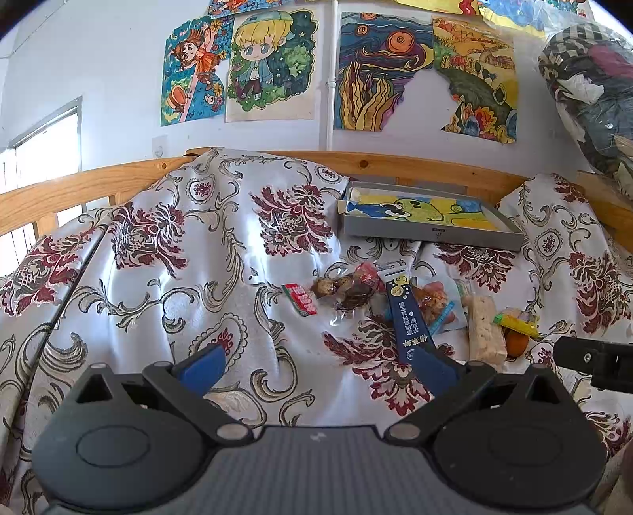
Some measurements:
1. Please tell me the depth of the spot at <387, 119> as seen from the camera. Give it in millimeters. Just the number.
683
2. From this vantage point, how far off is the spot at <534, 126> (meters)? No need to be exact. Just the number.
0.60
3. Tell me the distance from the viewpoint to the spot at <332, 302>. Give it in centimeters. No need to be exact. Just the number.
38
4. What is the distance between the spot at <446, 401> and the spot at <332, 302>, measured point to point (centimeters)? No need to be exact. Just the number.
31
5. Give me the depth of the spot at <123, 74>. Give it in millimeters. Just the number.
695
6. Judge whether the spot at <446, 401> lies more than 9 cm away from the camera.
No.
